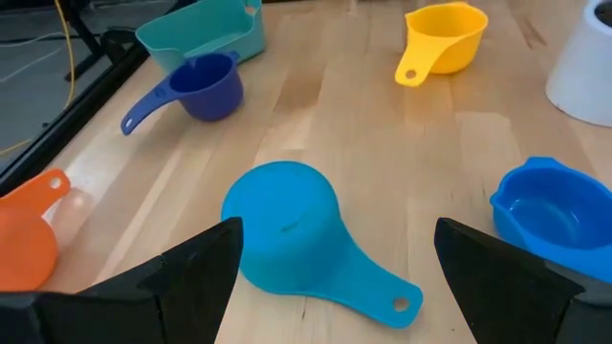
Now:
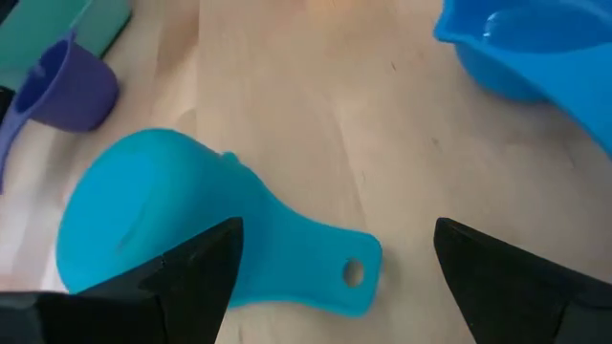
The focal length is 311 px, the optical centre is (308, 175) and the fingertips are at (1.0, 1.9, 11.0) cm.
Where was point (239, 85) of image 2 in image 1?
[341, 150]
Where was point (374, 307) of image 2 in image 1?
[410, 327]
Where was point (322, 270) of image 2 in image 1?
[378, 295]
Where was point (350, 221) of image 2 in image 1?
[399, 271]
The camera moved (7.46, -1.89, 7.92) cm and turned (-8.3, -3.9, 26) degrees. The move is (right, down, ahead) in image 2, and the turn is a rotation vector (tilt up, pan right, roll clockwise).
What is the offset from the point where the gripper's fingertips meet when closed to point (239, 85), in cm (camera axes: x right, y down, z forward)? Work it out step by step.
Same point in image 1: (341, 150)
Lens distortion: small
With the camera's turn undone = (341, 150) rotated by (8.3, 3.9, -26) degrees = (338, 88)
Disparity in x = 338 − 239 = 99 px
Pixels from centre = 338 − 308 = 30 px
Depth = (focal length × move right − pixels from centre × move ahead) ÷ disparity = (311 × 7.46 − 30 × 7.92) ÷ 99 = (2320.06 − 237.6) ÷ 99 = 2082.46 ÷ 99 = 21.0 cm
Right of the camera = (x − centre x) × depth ÷ focal length = (239 − 308) × 21.0 ÷ 311 = -4.7 cm
Down from the camera = (y − centre y) × depth ÷ focal length = (85 − 175) × 21.0 ÷ 311 = -6.1 cm
Offset = (right, down, depth) − fingertips = (-4.7, -6.1, 21.0) − (1.0, 1.9, 11.0) = (-5.7, -8.0, 10.0) cm
Is that point where the fingertips would close? no
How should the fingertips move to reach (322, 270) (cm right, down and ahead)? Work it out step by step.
Same point in image 1: (378, 295)
Lens distortion: small
With the camera's turn undone = (378, 295) rotated by (8.3, 3.9, -26) degrees = (432, 203)
Disparity in x = 432 − 322 = 110 px
Pixels from centre = 432 − 308 = 124 px
Depth = (focal length × move right − pixels from centre × move ahead) ÷ disparity = (311 × 7.46 − 124 × 7.92) ÷ 110 = (2320.06 − 982.08) ÷ 110 = 1337.98 ÷ 110 = 12.2 cm
Right of the camera = (x − centre x) × depth ÷ focal length = (322 − 308) × 12.2 ÷ 311 = 0.5 cm
Down from the camera = (y − centre y) × depth ÷ focal length = (270 − 175) × 12.2 ÷ 311 = 3.7 cm
Offset = (right, down, depth) − fingertips = (0.5, 3.7, 12.2) − (1.0, 1.9, 11.0) = (-0.5, 1.8, 1.2) cm
Is that point where the fingertips would close? no
